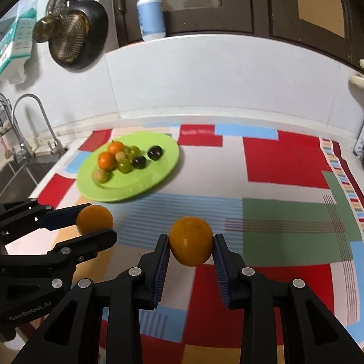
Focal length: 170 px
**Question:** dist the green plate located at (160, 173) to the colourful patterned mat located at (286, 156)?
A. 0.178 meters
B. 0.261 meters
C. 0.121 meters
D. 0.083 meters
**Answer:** B

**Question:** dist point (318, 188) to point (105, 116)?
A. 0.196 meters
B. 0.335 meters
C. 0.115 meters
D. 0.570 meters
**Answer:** D

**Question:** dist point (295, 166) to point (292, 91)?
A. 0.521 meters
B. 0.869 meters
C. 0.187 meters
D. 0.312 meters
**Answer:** C

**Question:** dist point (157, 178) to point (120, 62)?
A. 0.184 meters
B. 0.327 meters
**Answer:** B

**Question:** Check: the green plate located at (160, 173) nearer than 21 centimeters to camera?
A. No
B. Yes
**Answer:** A

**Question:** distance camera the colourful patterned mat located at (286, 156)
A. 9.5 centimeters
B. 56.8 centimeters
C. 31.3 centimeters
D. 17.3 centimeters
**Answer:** C

